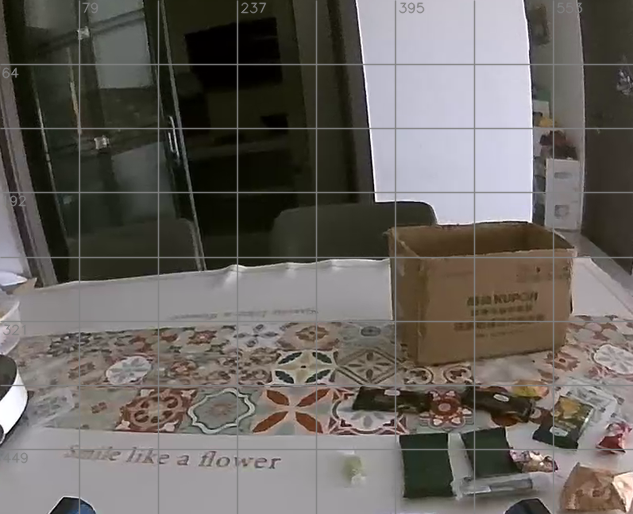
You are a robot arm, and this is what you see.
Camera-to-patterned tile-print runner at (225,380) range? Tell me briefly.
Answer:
Somewhere near 0.64 m.
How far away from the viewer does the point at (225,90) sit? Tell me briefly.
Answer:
About 1.94 m.
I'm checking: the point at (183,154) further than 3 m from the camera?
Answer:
no
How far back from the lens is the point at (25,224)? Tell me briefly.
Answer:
Close to 1.94 m.
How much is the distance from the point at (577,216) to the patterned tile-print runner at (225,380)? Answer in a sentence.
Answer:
My estimate is 3.80 m.
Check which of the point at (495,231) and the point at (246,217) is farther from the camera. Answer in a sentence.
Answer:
The farther one is the point at (246,217).
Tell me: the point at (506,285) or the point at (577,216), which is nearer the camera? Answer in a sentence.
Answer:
The point at (506,285) sits closer.
